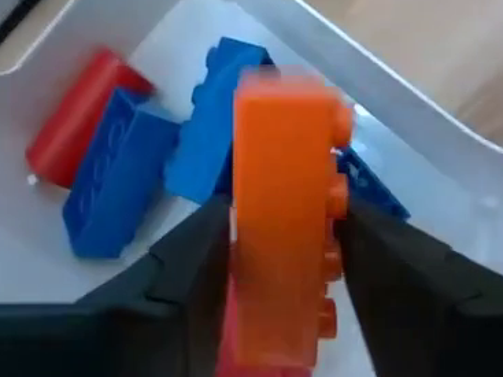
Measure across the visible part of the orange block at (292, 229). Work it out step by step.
True size ≈ 2.2 cm
Edge pixels: (231, 225), (333, 232)
Size in the image = √((333 - 231)² + (232 - 225)²) = 102 px
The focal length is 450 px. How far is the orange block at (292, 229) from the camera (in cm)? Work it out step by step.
Depth = focal length · true size / size in the image = 450 · 2.2 / 102 = 9.7 cm
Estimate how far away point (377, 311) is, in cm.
8.2
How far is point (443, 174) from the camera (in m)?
0.178
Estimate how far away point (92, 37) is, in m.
0.192
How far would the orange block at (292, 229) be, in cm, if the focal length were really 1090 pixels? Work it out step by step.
Depth = focal length · true size / size in the image = 1090 · 2.2 / 102 = 23.5 cm
